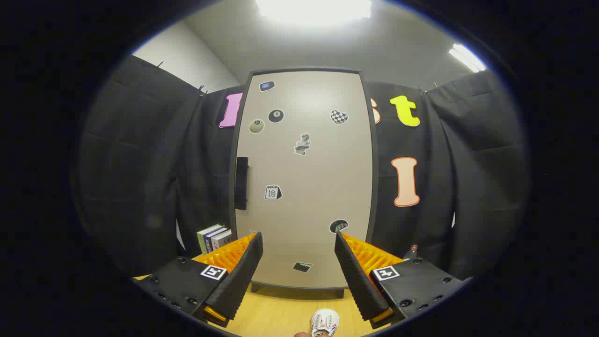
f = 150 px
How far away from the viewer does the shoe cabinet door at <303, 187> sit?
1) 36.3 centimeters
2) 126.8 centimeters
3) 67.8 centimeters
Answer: 1
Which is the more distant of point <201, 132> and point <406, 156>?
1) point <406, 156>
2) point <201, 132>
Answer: 2
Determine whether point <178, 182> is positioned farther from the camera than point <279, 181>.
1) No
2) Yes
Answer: 2
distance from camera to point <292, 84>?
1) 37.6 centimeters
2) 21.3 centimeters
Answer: 1
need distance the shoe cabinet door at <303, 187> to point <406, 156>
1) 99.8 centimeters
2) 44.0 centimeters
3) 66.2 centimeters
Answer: 3
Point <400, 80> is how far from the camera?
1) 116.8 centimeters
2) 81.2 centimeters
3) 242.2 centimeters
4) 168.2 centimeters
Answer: 1
